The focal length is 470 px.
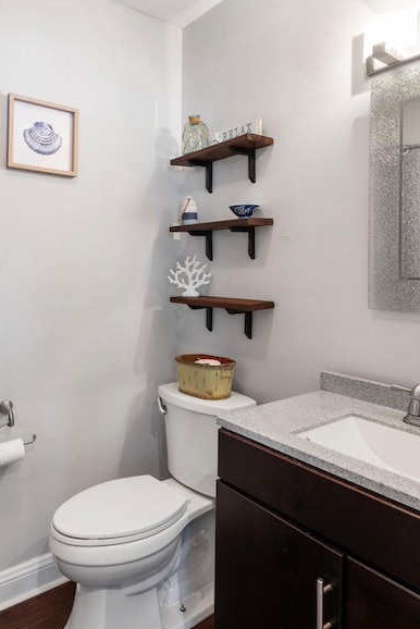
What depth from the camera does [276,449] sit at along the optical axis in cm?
114

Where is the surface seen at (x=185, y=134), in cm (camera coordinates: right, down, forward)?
(-11, -80, 201)

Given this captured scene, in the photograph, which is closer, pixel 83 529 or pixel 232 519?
pixel 232 519

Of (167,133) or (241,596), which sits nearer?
(241,596)

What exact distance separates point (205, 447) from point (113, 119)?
1402 millimetres

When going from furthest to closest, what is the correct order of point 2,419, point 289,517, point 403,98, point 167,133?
point 167,133, point 2,419, point 403,98, point 289,517

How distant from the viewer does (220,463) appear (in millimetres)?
1278

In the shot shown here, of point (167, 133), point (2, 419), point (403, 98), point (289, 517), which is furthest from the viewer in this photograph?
point (167, 133)

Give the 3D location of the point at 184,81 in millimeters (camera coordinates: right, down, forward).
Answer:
(-125, -1120, 2154)

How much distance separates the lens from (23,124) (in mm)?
1686

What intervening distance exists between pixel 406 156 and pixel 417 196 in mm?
125

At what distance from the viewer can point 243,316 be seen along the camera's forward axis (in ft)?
6.35

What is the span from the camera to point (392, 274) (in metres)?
1.43

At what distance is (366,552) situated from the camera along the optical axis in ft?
3.13

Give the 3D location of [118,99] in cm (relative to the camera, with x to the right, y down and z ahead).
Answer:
(-40, -94, 195)

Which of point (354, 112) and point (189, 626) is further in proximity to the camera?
point (189, 626)

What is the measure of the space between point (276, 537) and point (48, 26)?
1910 mm

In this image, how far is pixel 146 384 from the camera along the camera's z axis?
2.18 meters

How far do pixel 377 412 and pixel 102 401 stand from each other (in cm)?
114

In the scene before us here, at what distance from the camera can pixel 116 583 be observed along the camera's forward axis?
153cm

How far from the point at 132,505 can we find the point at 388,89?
155 cm

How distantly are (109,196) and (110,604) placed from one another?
4.90 ft

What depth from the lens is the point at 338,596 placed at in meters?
0.99
